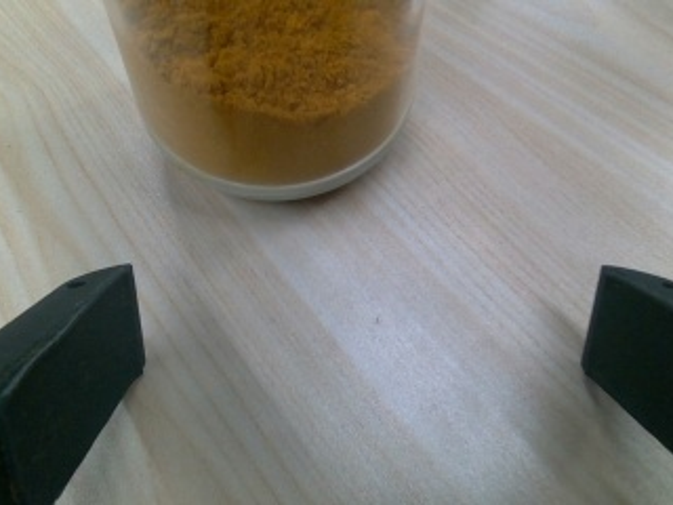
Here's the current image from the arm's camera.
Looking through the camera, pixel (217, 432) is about 12.7 centimetres away.
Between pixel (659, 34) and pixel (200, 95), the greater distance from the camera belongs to pixel (659, 34).
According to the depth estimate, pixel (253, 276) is 15.1 centimetres from the camera.
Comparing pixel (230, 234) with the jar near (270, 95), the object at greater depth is pixel (230, 234).
